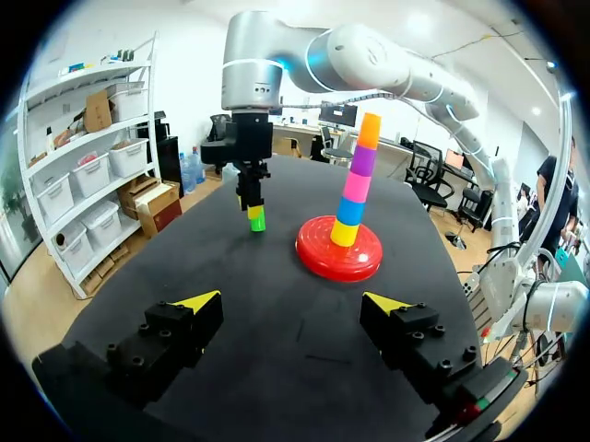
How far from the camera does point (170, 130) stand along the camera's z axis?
1.814 metres

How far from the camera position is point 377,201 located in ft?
2.051

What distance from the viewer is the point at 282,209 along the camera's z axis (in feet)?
1.638

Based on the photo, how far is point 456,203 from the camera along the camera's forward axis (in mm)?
2414

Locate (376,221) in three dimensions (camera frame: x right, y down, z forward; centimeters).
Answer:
(20.8, -0.9, 50.5)

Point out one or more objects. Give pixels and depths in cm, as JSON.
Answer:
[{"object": "green cylinder", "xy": [259, 222], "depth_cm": 38.1}]

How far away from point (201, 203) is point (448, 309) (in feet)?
2.076

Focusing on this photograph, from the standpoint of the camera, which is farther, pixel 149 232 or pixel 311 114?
pixel 311 114

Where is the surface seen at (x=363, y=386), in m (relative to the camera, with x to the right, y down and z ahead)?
(0.076, 0.195, 0.164)

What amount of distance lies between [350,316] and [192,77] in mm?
2943

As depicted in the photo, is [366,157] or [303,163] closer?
[366,157]

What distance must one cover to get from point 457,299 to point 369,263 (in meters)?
0.222

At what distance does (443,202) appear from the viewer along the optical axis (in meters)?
1.638

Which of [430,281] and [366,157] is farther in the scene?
[430,281]

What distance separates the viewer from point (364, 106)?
91.31 inches

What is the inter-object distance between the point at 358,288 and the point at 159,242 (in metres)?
0.399

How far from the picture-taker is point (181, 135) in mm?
2019

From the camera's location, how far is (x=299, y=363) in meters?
0.191
